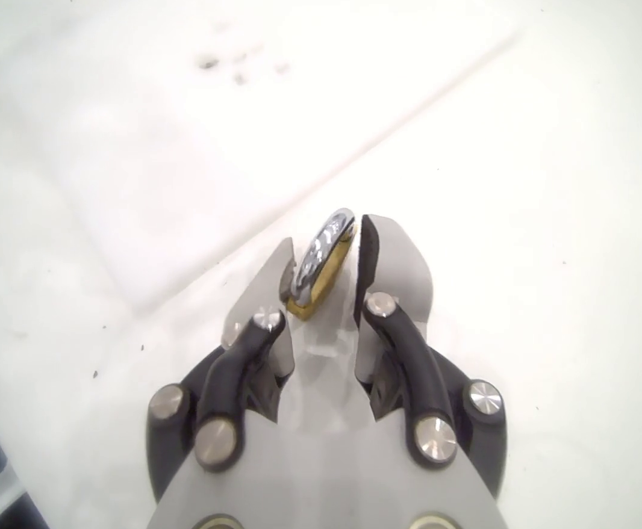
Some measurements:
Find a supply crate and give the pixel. no supply crate in this image
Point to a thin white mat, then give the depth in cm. [196, 89], 17 cm
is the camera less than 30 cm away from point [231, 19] yes
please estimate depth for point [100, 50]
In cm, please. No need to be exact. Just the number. 18
